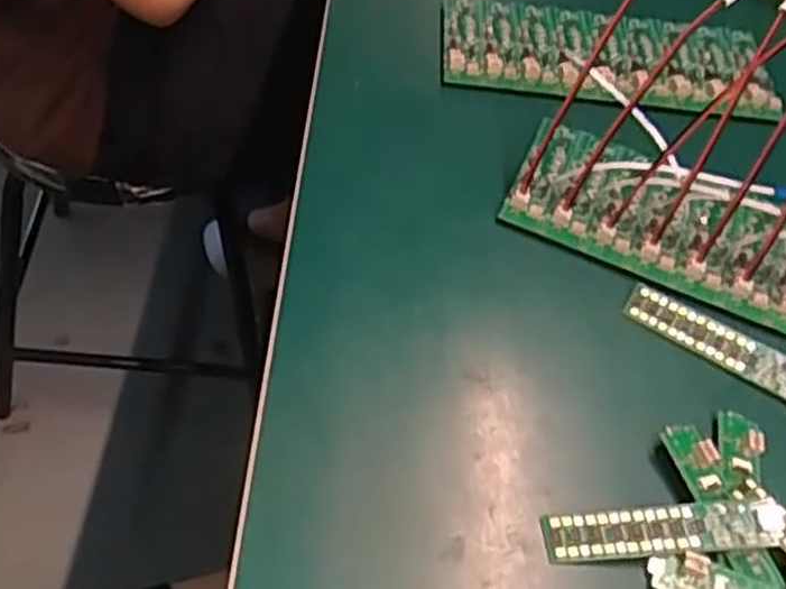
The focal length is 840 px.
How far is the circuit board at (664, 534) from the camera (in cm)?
32.2
